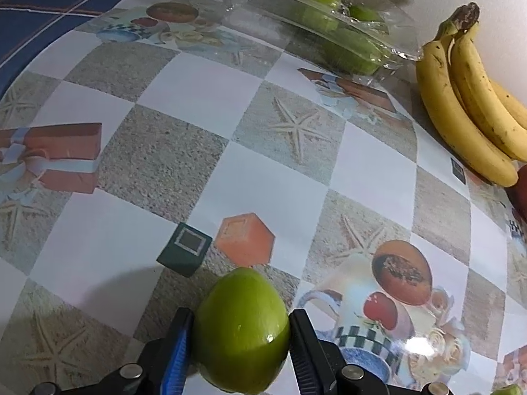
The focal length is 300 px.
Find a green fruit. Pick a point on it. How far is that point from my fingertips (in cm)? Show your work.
Where the fingertips would meet: pixel (236, 314), depth ~ 13.1 cm
Green fruit: pixel (242, 319), depth ~ 9.9 cm
Ahead = object depth - fingertip depth = 9.9 - 13.1 = -3.2 cm
Right of the fingertips ~ 0.2 cm
Down from the fingertips ~ -0.7 cm
Total distance = sqrt(ahead**2 + right**2 + down**2) = sqrt((-3.2)**2 + 0.2**2 + (-0.7)**2) = 3.3 cm
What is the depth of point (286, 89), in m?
0.197
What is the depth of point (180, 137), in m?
0.168
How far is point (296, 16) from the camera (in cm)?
19.8
